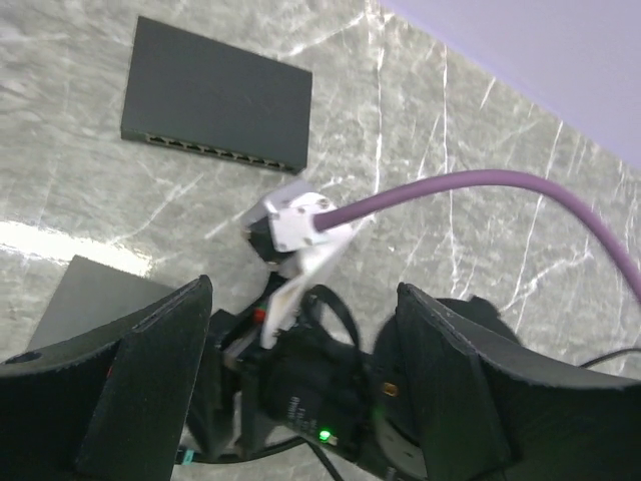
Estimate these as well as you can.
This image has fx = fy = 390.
[request] Tell me the distance from the viewpoint to the dark slab at [90, 296]. Roughly is fine.
[reply] 12 in
[request] distance camera the point at [385, 267]
Roughly is fine.
[reply] 17 in
[request] The point at [343, 243] or the point at [104, 82], which one's closer?
[reply] the point at [343, 243]
